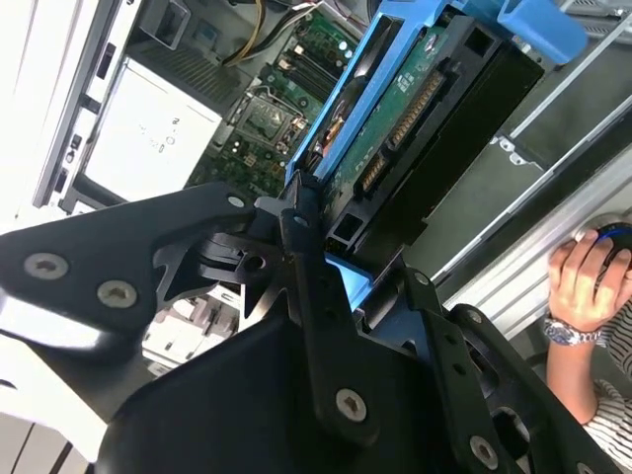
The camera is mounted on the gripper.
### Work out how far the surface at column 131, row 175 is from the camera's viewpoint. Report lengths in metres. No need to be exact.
approximately 0.33 metres

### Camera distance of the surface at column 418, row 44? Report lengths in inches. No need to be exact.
approximately 5 inches

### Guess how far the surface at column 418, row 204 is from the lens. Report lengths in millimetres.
approximately 118 millimetres

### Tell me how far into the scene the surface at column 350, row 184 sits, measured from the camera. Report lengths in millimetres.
approximately 124 millimetres

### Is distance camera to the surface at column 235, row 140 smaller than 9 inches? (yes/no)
no

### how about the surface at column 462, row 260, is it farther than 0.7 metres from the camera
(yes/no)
no

